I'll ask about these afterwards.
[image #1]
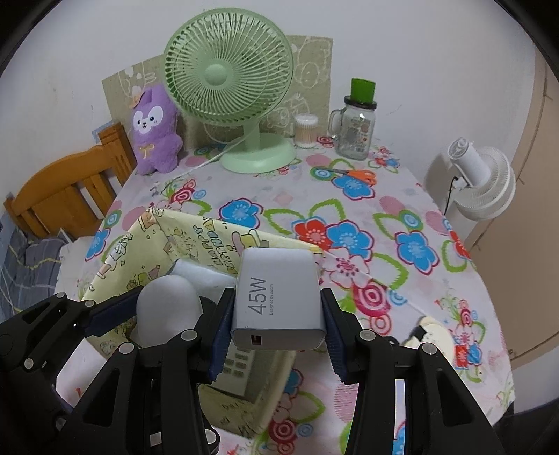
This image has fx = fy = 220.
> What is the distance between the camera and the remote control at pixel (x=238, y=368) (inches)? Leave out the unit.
6.7
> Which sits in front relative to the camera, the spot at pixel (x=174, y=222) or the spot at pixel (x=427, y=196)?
spot at pixel (x=174, y=222)
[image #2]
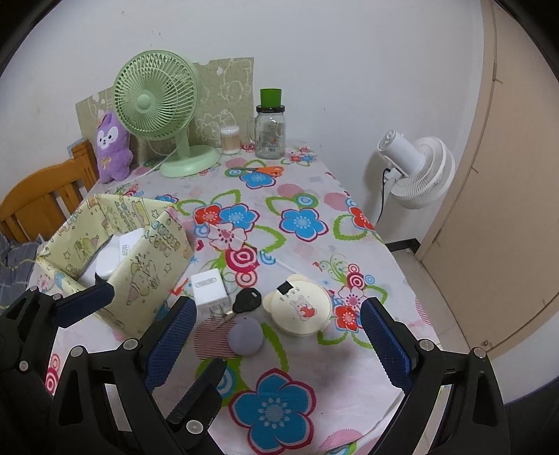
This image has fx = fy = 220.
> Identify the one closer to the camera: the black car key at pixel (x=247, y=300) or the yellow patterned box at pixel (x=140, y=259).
yellow patterned box
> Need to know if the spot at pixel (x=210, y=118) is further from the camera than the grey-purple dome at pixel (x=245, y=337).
yes
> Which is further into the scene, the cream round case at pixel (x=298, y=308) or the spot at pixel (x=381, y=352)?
cream round case at pixel (x=298, y=308)
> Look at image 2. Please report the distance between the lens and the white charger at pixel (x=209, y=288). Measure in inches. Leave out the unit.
9.3
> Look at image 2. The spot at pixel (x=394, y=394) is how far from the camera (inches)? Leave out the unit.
6.4
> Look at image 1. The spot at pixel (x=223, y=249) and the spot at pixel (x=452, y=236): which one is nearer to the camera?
spot at pixel (x=223, y=249)
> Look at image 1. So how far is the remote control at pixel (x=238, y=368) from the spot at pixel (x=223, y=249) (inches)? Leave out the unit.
4.7
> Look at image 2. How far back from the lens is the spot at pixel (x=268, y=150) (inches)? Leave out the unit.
20.3
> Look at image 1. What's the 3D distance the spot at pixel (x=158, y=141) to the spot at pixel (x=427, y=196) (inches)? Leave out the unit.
23.6
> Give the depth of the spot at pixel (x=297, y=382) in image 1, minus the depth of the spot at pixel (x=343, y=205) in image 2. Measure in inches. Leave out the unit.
-8.5
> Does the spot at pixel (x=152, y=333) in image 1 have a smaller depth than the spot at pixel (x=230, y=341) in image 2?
yes
